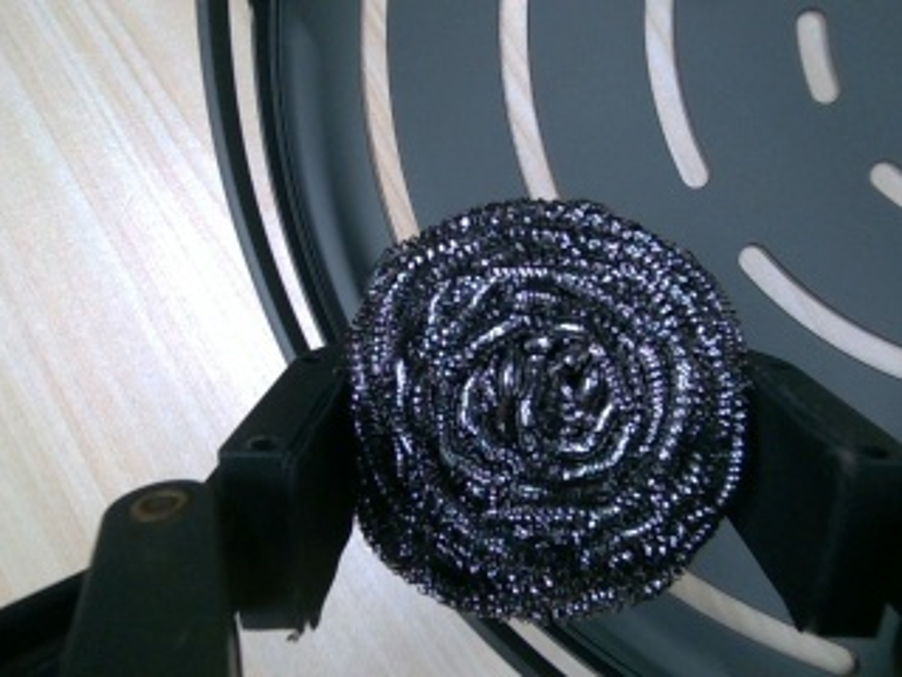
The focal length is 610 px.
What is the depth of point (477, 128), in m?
0.171
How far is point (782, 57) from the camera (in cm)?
16.2
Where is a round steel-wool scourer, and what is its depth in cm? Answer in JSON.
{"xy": [548, 351], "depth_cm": 7.3}
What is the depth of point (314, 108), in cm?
17.5
